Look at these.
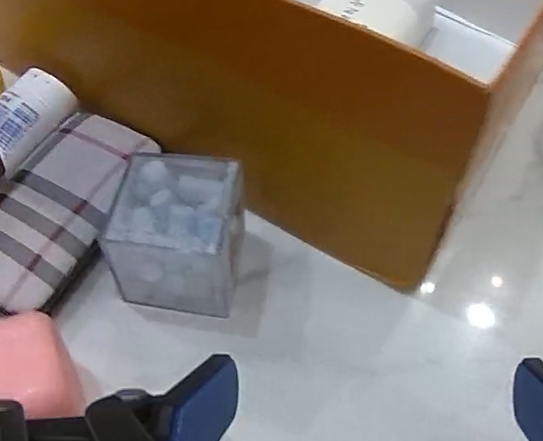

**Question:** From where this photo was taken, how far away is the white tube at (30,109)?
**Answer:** 0.276 meters

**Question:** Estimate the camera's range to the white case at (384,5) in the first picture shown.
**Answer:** 0.328 meters

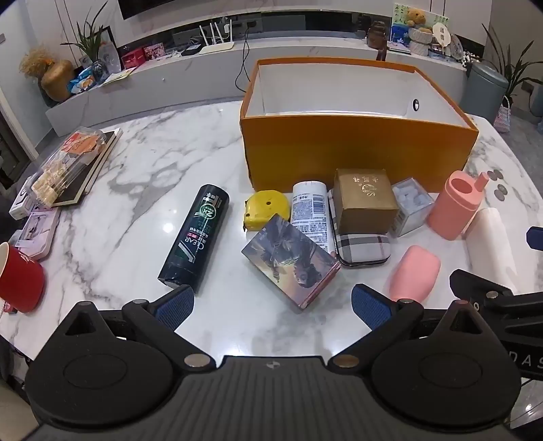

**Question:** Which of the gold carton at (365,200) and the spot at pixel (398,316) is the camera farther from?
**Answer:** The gold carton at (365,200)

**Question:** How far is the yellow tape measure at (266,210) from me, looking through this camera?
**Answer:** 0.291 meters

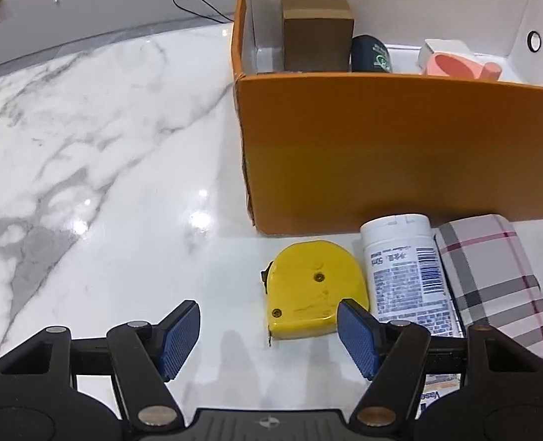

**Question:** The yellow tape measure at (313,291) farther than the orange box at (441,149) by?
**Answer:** 0.025 meters

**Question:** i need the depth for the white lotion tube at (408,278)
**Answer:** 0.180 meters

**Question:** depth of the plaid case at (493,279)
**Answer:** 0.179 meters

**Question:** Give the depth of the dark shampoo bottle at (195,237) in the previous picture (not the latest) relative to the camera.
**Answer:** 0.265 meters

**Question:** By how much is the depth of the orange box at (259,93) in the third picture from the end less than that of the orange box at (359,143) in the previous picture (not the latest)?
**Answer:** 0.038 meters

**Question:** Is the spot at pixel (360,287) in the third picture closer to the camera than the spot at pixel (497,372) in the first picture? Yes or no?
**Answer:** Yes

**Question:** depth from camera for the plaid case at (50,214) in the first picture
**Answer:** 0.245 meters

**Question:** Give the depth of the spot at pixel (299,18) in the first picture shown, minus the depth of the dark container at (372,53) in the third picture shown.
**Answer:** -0.088 meters

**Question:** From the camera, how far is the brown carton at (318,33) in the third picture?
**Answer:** 0.273 meters

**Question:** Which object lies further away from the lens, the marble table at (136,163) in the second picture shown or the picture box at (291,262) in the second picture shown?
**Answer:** The marble table

